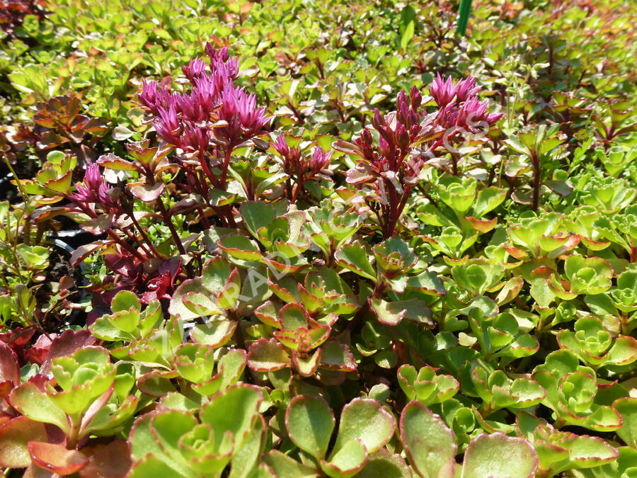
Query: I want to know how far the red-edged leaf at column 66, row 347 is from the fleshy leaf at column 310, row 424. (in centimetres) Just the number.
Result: 8.9
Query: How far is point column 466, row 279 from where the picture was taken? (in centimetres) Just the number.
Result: 24.1
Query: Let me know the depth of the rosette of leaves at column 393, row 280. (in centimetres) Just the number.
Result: 22.5
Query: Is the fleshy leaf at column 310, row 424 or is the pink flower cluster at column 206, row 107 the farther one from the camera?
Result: pink flower cluster
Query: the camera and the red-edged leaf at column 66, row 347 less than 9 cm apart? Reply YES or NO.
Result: NO.
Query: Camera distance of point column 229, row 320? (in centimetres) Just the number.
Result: 22.7
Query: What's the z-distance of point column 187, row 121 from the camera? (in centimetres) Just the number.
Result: 23.9
